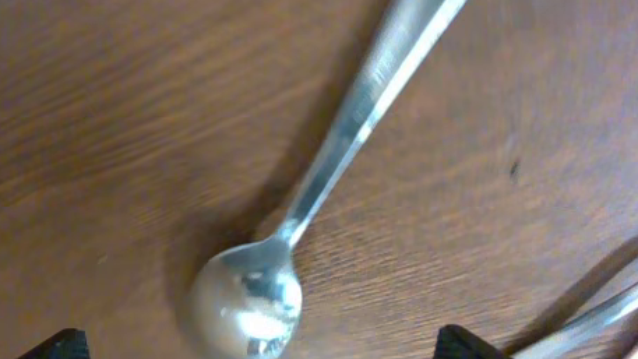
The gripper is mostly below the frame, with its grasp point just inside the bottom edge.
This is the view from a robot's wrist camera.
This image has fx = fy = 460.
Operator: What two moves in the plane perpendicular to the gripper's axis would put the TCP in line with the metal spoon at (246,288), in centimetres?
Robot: left by 0.6 cm; down by 2.6 cm
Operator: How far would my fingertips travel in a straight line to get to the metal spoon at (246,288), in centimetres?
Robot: 6.1 cm
